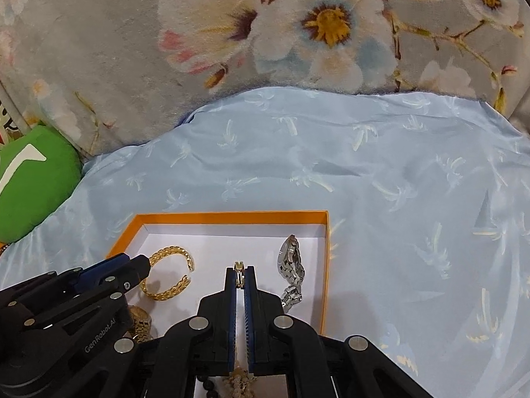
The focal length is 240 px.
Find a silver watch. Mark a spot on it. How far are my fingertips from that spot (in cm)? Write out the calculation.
Where the fingertips would meet: at (242, 282), depth ≈ 12.9 cm
Silver watch: at (291, 262), depth ≈ 18.0 cm
Forward = object depth - fingertip depth = 18.0 - 12.9 = 5.1 cm
Right of the fingertips ≈ 3.8 cm
Down from the fingertips ≈ -0.1 cm
Straight-line distance = sqrt(forward^2 + right^2 + down^2) = sqrt(5.1^2 + 3.8^2 + (-0.1)^2) = 6.4 cm
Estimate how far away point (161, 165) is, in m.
0.366
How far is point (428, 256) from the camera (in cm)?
15.5
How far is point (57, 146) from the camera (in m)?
0.457
